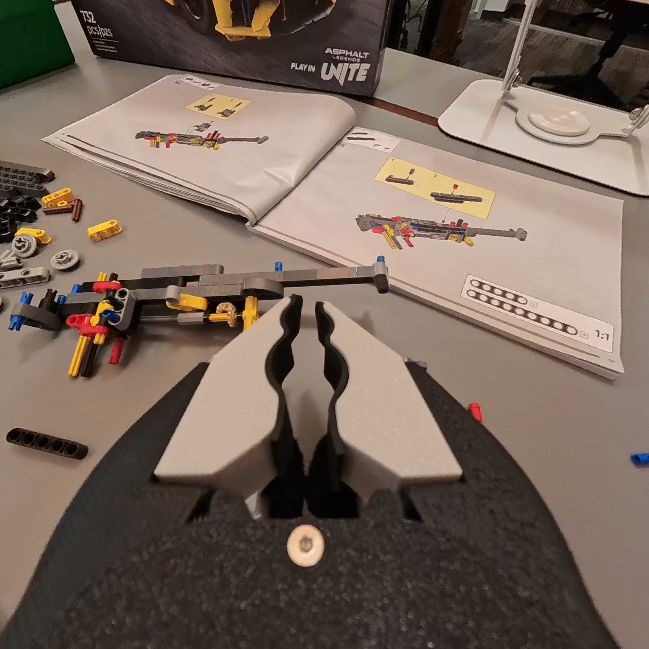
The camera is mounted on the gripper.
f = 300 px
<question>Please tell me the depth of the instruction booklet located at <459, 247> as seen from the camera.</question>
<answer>around 24.7 centimetres</answer>
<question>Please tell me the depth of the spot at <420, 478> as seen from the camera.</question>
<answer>around 6.3 centimetres</answer>
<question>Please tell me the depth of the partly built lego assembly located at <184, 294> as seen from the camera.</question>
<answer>around 17.9 centimetres</answer>
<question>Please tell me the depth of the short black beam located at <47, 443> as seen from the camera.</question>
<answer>around 15.0 centimetres</answer>
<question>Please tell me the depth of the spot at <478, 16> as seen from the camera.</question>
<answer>around 281.0 centimetres</answer>
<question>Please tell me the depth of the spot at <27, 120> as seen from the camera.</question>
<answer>around 32.3 centimetres</answer>
